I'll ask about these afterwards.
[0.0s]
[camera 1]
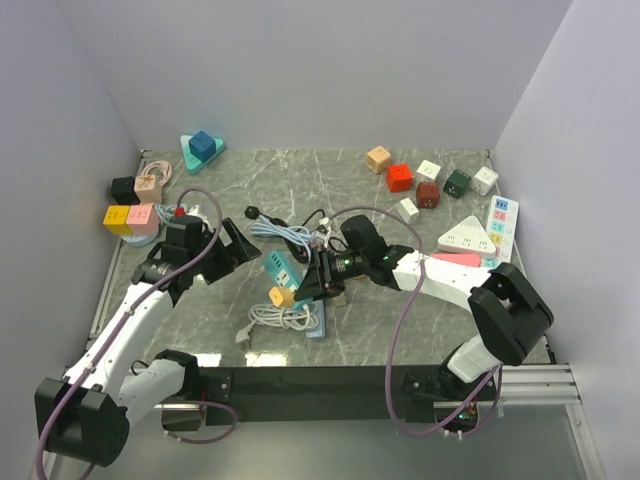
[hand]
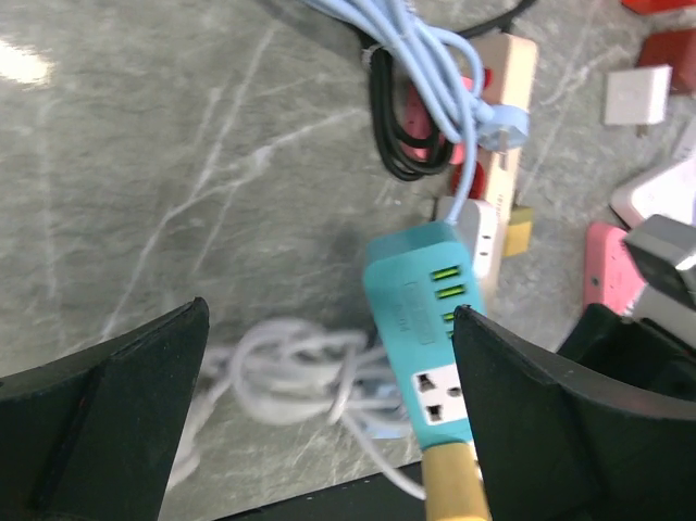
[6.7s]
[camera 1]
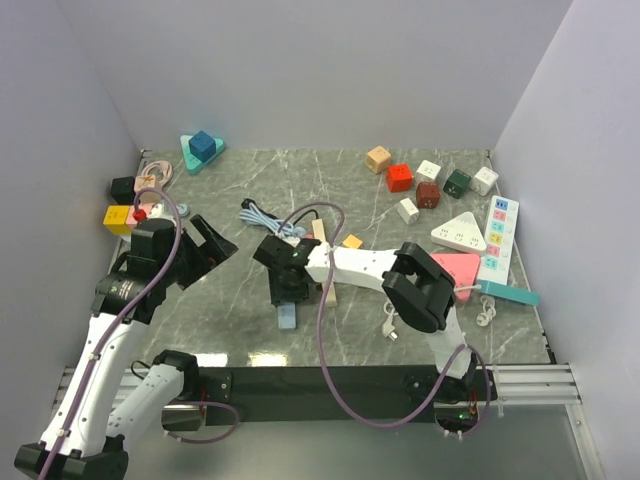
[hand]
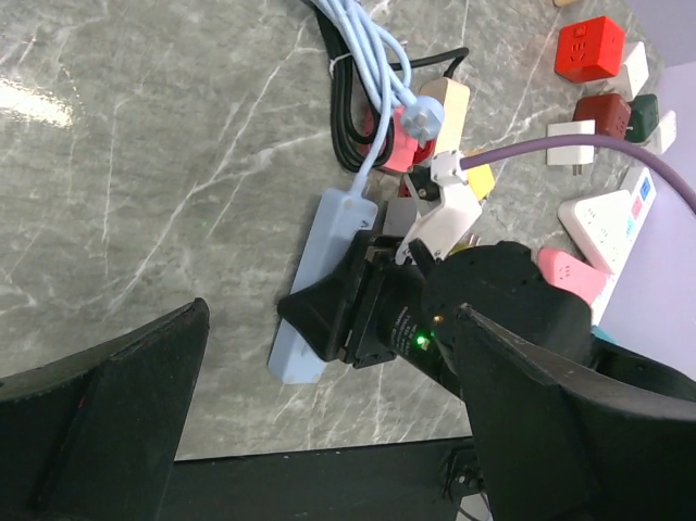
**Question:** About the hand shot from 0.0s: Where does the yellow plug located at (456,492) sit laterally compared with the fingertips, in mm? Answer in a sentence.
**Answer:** The left-right offset of the yellow plug located at (456,492) with respect to the end effector is 56 millimetres right.

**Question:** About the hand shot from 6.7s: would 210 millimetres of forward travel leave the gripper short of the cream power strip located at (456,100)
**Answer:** Yes.

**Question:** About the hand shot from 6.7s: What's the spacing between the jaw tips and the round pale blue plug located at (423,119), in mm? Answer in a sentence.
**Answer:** The separation between the fingertips and the round pale blue plug located at (423,119) measures 263 millimetres.

